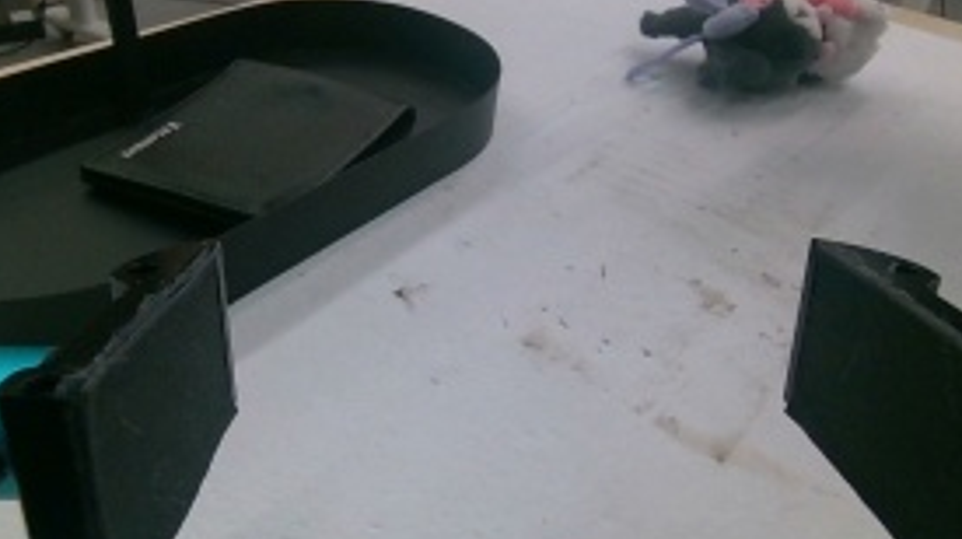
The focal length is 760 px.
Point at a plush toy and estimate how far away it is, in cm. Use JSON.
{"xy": [781, 40], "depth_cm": 41.5}
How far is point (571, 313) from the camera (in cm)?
28.0
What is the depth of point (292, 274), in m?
0.285
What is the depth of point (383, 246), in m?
0.304
